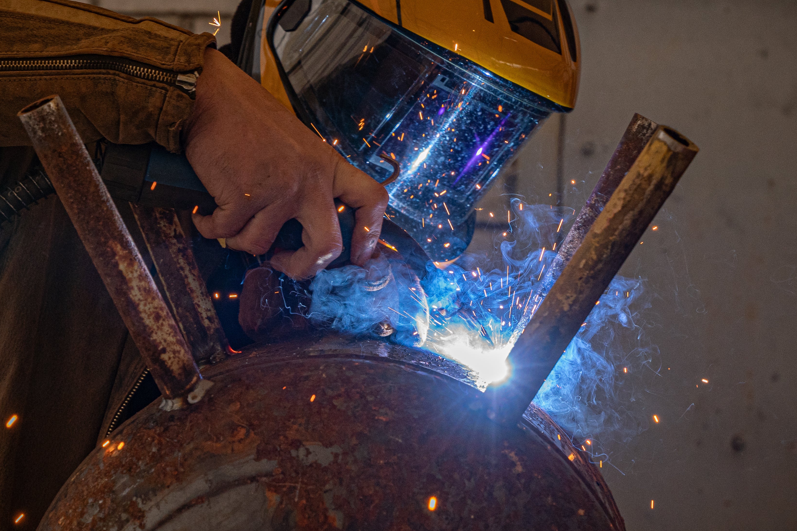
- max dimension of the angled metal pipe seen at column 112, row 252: 25.6 centimetres
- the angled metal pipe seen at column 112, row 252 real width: 3.3 centimetres
